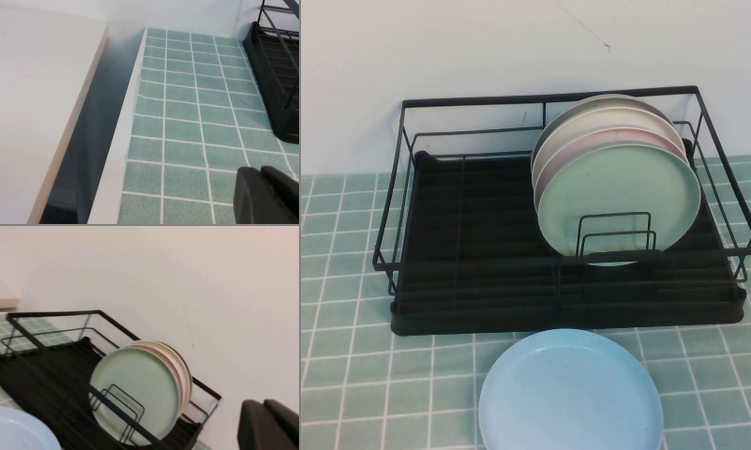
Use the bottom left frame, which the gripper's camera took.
Query: Report the depth value at the blue plate at <21, 431>. Use centimetres.
Result: 44.0
Query: Out of the rack at <47, 366> and the spot at pixel <39, 239>, which is closer in?
Result: rack at <47, 366>
Query: Would you say the spot at pixel <194, 268> lies more than 100 centimeters from where the camera is?
Result: no
